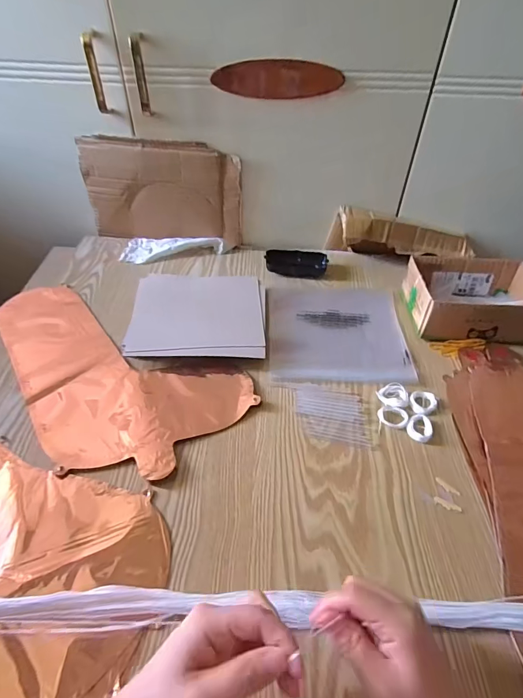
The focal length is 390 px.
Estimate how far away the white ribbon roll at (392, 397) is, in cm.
50.6
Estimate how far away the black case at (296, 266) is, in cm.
69.7
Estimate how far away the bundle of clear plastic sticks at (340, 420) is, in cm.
48.6
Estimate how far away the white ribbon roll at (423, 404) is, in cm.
49.6
